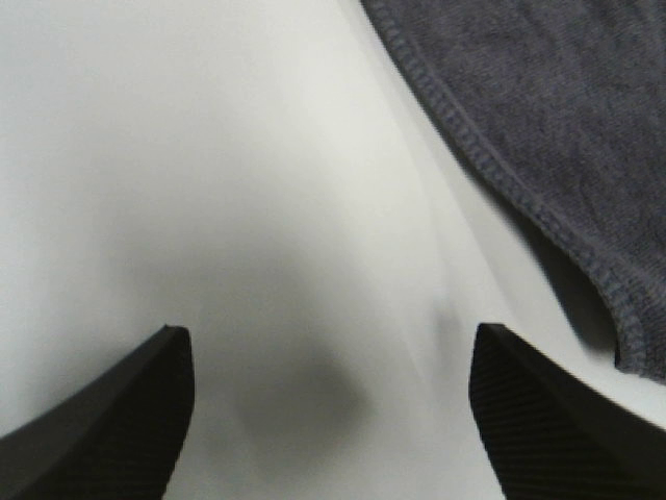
Report the depth value at the spot at <32, 61>.
[a] 94 mm
[b] 43 mm
[c] 140 mm
[d] 64 mm
Answer:
[c] 140 mm
Looking at this photo, would you say the spot at <20, 158> is nearer to the camera than the spot at <504, 405>?
[a] Yes
[b] No
Answer:
[b] No
How far is the spot at <489, 304> from where the picture was taken?
[a] 254 mm
[b] 93 mm
[c] 153 mm
[d] 56 mm
Answer:
[c] 153 mm
For this image, determine the depth of the spot at <283, 231>.
[a] 203 mm
[b] 145 mm
Answer:
[b] 145 mm
how far is the spot at <130, 185> from the spot at <20, 158> in real life
[a] 58 mm
[b] 27 mm
Answer:
[b] 27 mm
what depth is the spot at <130, 185> at
[a] 63 mm
[b] 138 mm
Answer:
[b] 138 mm
